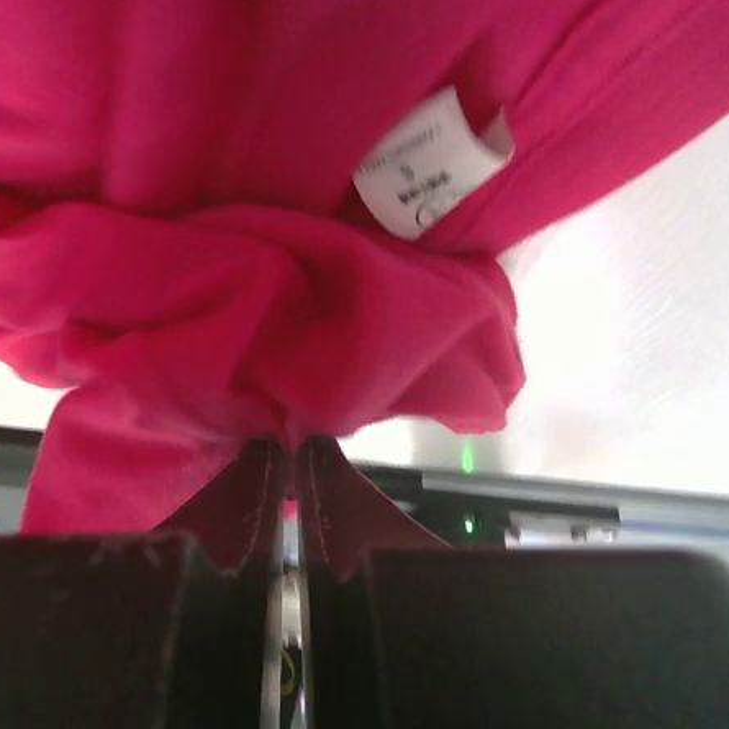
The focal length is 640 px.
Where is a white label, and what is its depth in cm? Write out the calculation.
Location: (431, 161)
Edges: (403, 120), (466, 195)
Apparent span = √((466 − 403)² + (195 − 120)²) = 98 px
Physical span ≈ 1.6 cm
Depth = focal length × physical span ÷ apparent span = 640 × 1.6 ÷ 98 = 10.4 cm
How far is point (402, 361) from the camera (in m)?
0.119
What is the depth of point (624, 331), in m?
0.179
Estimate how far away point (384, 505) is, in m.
0.090
